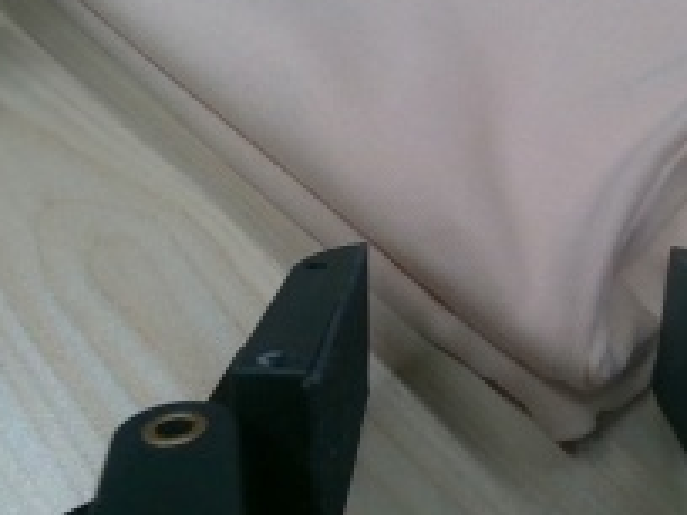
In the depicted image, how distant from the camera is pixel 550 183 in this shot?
96 millimetres

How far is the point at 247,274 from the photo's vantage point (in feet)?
0.41

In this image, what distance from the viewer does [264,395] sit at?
66mm

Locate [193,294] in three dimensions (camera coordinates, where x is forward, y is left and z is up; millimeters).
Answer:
(124, 24, -6)

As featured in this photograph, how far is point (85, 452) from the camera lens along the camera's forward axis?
0.11 meters

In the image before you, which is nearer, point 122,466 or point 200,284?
point 122,466

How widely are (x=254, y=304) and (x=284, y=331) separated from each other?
49 mm

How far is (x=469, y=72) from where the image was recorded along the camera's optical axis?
0.375 ft

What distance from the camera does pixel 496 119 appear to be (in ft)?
0.35

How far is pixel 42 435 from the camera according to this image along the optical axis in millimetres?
115

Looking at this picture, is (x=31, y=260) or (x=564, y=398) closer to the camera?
(x=564, y=398)

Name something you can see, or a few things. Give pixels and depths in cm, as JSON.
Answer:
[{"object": "stacked folds", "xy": [523, 45], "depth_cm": 11.8}]

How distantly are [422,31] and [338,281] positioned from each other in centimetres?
5.9

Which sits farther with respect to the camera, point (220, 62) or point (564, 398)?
point (220, 62)

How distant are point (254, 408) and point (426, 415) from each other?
0.05 m

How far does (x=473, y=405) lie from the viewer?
0.352ft

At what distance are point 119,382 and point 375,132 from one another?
55 mm

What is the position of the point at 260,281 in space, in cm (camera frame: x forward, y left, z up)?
(12.4, 1.3, -0.4)
